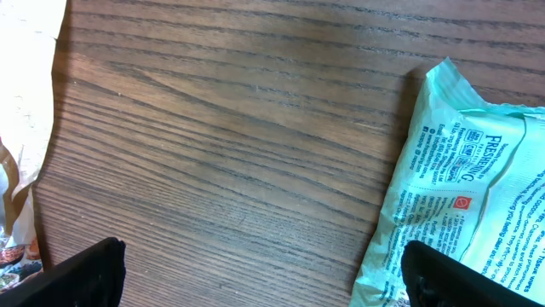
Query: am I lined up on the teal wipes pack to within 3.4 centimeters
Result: No.
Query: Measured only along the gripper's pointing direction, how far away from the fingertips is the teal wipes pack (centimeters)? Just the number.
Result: 1.2
